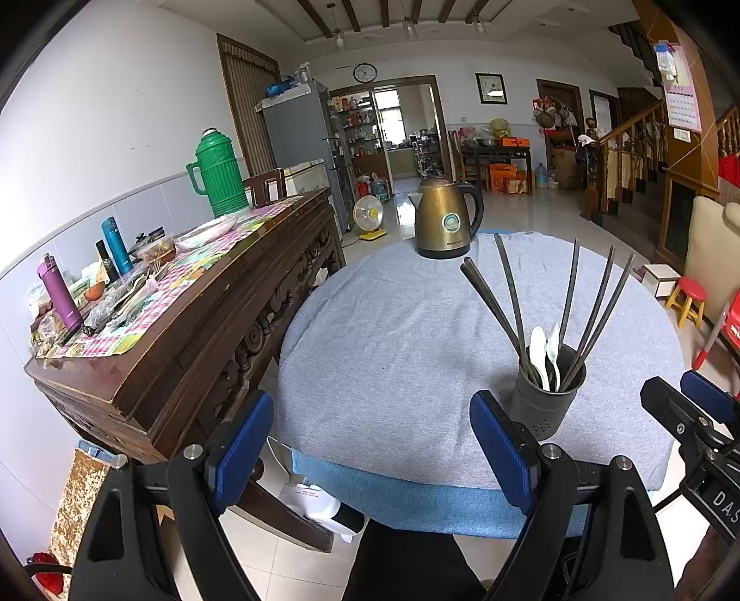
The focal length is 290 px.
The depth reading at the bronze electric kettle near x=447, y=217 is 0.680 m.
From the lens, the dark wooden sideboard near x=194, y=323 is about 0.331 m away.
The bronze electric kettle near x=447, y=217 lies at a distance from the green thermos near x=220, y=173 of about 0.693 m.
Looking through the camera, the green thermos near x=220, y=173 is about 0.716 m away.
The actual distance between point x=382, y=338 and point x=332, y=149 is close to 2.853 m.
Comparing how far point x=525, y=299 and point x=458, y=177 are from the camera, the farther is point x=458, y=177.
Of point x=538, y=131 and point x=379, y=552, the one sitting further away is point x=538, y=131.
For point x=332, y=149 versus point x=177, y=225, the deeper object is point x=332, y=149.
